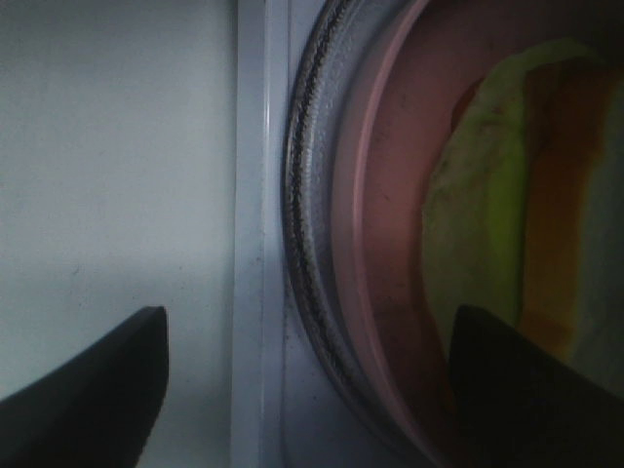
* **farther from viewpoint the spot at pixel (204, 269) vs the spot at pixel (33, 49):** spot at pixel (204, 269)
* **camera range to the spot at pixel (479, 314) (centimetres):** 11.2
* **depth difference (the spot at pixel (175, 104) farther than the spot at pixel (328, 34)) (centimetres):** 3.7
